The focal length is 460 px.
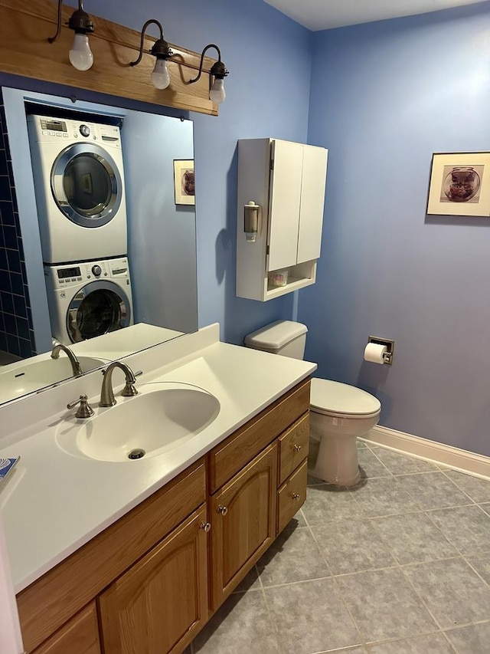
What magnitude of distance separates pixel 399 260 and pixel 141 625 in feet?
7.13

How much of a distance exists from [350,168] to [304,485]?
1.78 meters

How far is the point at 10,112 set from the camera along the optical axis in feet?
4.16

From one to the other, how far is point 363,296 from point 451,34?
139 cm

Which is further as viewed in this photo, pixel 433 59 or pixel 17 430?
pixel 433 59

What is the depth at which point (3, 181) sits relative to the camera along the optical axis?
1.29m

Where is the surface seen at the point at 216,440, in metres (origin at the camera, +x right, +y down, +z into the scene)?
(-0.09, 0.34, 1.39)

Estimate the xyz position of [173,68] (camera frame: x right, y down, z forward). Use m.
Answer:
(-0.26, -0.92, 1.63)

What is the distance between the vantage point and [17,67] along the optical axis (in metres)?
1.21

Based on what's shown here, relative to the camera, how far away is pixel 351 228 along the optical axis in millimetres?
2742

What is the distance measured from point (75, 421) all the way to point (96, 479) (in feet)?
1.16

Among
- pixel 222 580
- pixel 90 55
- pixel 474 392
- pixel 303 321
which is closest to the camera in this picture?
pixel 90 55

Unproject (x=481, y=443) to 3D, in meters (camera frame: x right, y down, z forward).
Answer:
(1.34, 0.66, 2.59)

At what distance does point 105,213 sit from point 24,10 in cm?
61

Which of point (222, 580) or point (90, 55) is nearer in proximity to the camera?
point (90, 55)

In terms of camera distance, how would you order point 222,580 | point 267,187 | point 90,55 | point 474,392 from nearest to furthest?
point 90,55
point 222,580
point 267,187
point 474,392

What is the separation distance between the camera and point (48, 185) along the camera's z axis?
54.6 inches

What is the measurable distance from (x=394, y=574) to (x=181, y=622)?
100 cm

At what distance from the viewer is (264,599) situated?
181 cm

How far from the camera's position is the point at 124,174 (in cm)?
165

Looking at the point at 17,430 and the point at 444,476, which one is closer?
the point at 17,430

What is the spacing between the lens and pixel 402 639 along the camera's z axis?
65.4 inches

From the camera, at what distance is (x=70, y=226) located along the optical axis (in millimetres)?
1484
